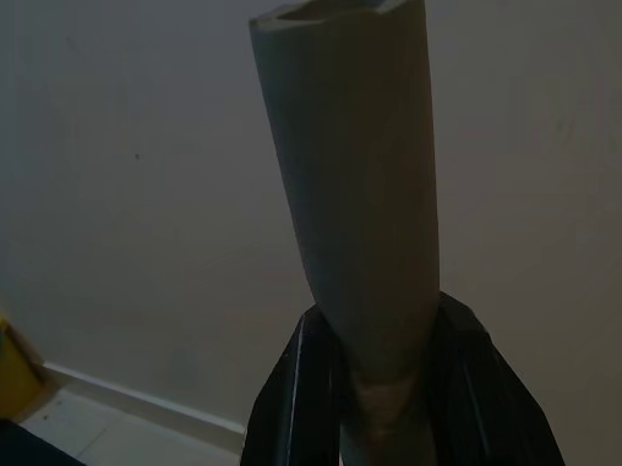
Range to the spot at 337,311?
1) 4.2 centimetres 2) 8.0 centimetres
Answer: 2) 8.0 centimetres
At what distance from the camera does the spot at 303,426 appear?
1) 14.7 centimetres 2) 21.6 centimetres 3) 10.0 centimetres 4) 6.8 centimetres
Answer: 4) 6.8 centimetres
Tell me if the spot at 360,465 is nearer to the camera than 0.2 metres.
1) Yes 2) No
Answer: 1) Yes
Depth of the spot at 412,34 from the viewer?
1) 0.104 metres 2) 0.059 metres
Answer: 2) 0.059 metres
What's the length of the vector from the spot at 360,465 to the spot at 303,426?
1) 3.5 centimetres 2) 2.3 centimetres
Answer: 1) 3.5 centimetres
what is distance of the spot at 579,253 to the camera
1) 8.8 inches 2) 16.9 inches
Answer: 2) 16.9 inches
